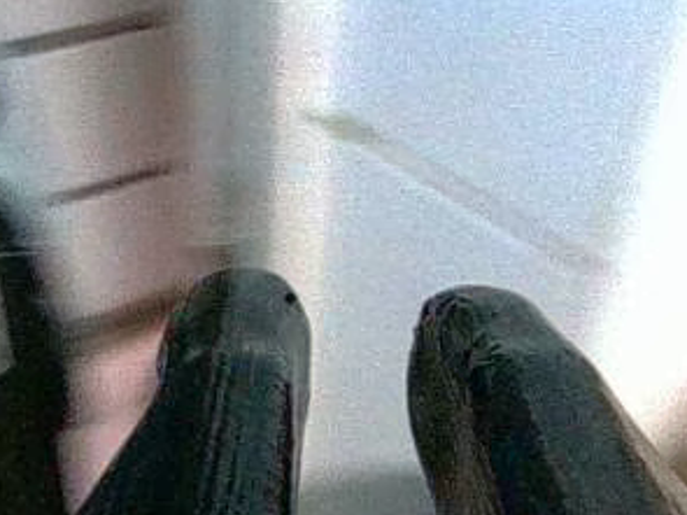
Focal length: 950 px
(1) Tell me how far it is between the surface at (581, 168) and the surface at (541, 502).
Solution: 202 mm.
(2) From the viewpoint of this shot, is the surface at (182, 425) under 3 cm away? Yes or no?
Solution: No.
